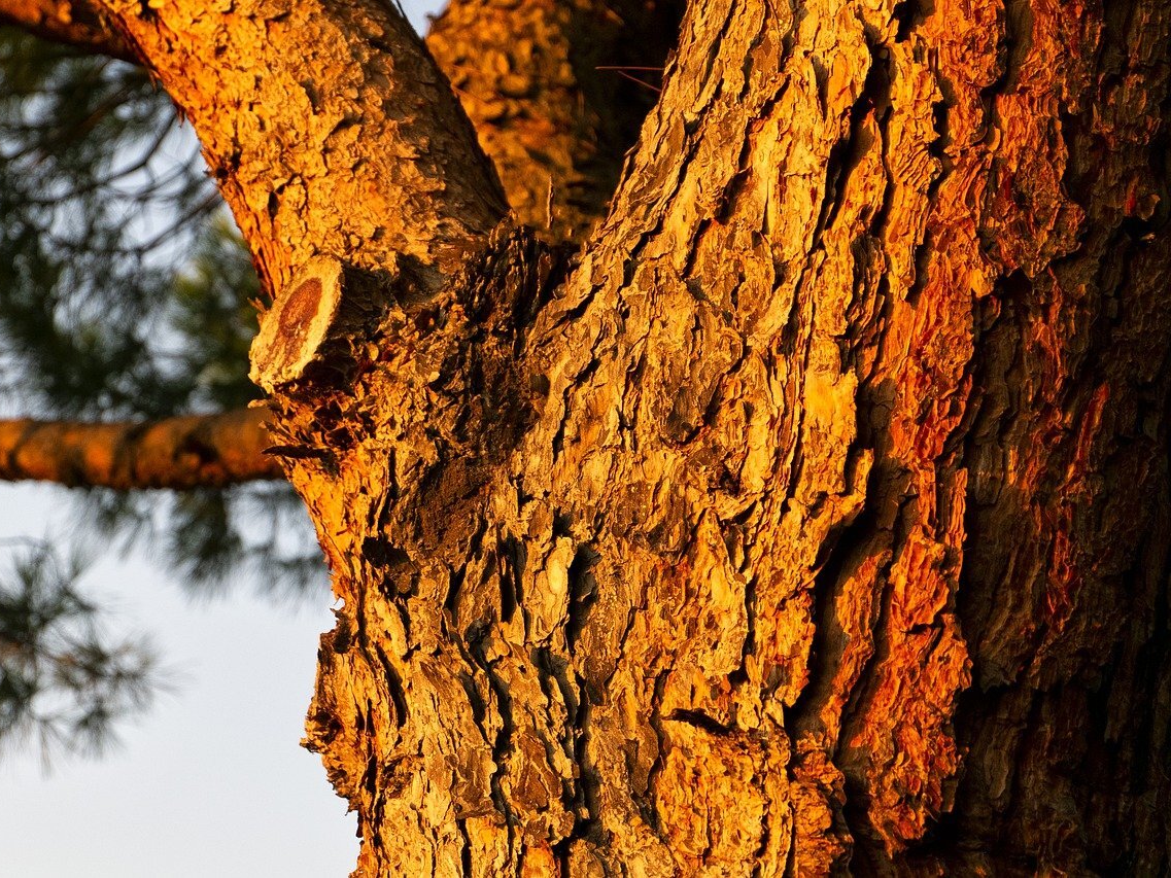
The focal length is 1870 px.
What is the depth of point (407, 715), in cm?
97.7
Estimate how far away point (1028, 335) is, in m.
0.912
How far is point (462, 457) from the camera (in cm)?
99.8
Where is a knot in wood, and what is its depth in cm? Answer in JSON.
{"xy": [296, 324], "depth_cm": 102.5}
